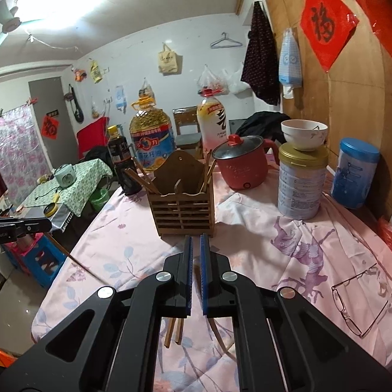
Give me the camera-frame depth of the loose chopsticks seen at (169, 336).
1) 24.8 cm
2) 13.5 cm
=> 1)
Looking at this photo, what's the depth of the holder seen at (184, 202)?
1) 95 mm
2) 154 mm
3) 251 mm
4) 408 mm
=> 4)
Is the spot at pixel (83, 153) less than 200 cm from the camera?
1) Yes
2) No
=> 2)
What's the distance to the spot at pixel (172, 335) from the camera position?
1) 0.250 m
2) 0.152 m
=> 1)
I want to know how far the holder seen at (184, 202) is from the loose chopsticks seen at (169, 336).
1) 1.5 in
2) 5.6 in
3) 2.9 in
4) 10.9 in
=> 4)
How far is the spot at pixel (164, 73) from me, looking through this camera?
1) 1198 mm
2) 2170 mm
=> 2)
